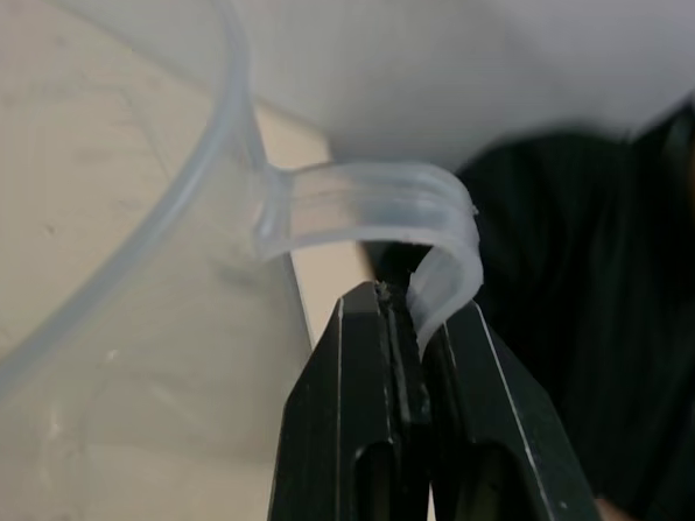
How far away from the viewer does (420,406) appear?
2.41 inches

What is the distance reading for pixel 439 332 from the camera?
69mm

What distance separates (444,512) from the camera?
0.061 metres

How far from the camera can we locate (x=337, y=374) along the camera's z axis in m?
0.062

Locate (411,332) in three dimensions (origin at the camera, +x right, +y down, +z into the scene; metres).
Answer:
(0.010, 0.011, 0.071)

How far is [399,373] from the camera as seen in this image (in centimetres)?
6.4

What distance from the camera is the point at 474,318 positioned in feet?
0.230

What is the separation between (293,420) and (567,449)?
3.6 centimetres

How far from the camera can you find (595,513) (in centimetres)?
5.3

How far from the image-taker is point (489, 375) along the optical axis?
0.062 m

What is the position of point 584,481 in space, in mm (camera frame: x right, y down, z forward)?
(29, 27, 55)

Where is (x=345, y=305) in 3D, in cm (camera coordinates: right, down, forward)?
(0.0, 0.7, 7.2)

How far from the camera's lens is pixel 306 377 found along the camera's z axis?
6.6cm
